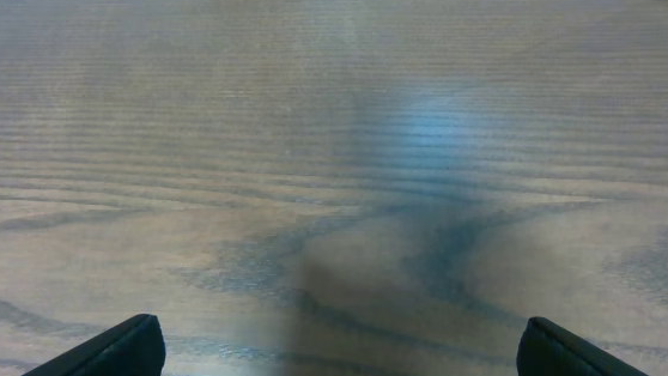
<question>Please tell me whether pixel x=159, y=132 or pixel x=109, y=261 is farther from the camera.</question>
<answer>pixel x=159, y=132</answer>
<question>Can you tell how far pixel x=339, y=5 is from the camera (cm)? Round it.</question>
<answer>About 28 cm.</answer>
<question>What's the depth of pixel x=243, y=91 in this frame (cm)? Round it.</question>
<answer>It's roughly 25 cm from the lens.</answer>
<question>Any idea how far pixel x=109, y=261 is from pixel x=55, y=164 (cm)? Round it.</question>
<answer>Estimated: 8 cm.</answer>
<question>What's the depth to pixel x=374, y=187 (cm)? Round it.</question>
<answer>22 cm or so.</answer>
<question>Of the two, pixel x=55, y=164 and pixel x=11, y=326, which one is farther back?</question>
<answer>Pixel x=55, y=164 is more distant.</answer>
